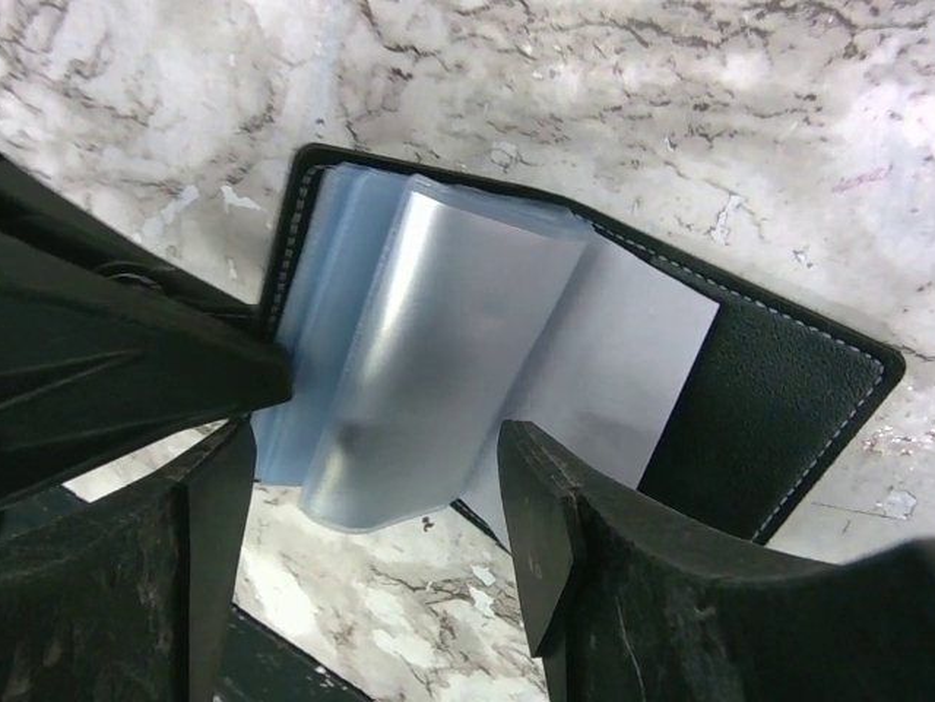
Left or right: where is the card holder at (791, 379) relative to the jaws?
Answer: right
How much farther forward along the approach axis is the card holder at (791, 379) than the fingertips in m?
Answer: approx. 0.010 metres
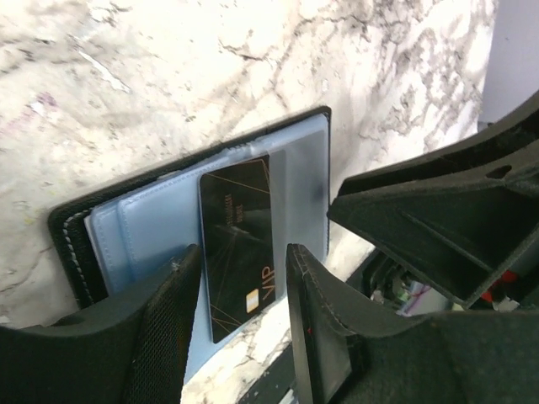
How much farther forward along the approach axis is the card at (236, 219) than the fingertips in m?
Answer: approx. 0.018 metres
